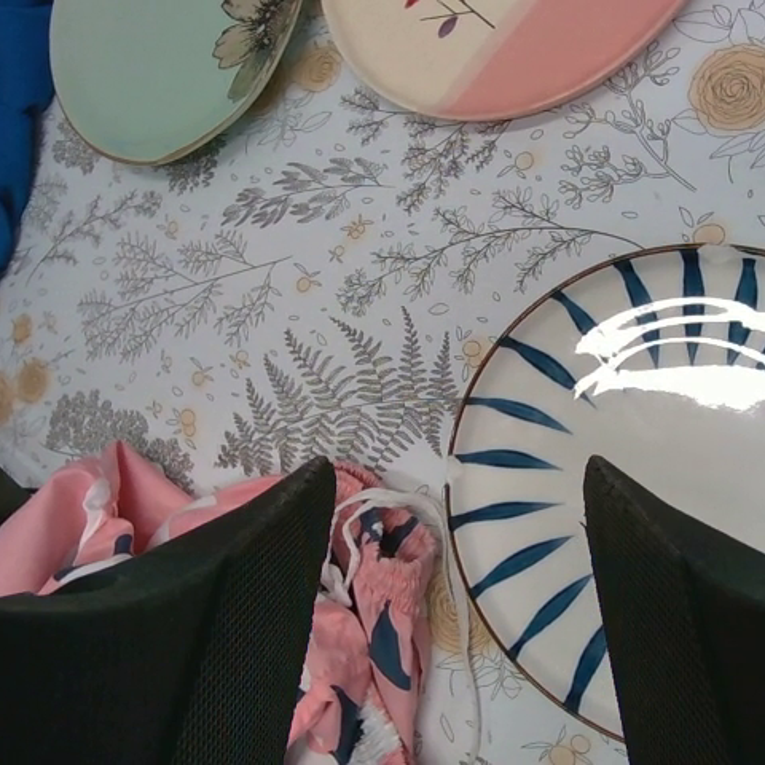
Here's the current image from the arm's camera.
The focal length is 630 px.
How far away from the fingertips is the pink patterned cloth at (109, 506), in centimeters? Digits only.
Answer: 25.8
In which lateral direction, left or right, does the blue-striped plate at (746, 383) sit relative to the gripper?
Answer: right
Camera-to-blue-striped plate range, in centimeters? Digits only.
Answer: 25.0
